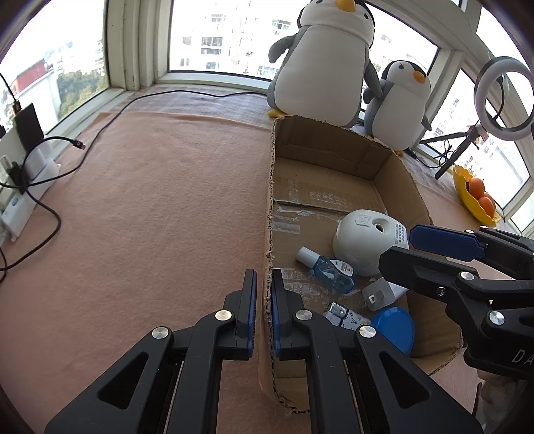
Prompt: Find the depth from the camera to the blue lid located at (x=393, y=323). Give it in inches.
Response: The blue lid located at (x=393, y=323) sits about 4.9 in away.

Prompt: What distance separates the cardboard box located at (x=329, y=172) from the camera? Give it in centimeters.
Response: It's about 25.7 cm away.

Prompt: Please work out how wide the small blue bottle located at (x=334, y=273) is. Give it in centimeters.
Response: It measures about 2.2 cm.

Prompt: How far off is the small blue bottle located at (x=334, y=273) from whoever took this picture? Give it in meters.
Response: I'd estimate 0.154 m.

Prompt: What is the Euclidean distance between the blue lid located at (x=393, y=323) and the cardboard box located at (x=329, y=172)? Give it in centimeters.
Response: Roughly 19.8 cm in a straight line.

